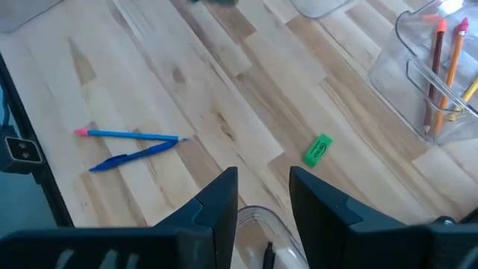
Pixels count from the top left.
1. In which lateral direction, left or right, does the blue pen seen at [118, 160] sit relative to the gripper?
Left, I think.
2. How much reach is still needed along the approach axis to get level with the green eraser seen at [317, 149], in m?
Around 0.218 m to go.
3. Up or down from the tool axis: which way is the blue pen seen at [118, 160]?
In the gripper frame, the vertical direction toward the blue pen seen at [118, 160] is down.
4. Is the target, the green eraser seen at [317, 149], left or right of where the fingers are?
Easy: right.
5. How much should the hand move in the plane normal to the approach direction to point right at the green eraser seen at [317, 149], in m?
The gripper should go 0.093 m to the right and 0.084 m down.
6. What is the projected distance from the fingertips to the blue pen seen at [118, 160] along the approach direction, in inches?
About 9.3 in, forward only.
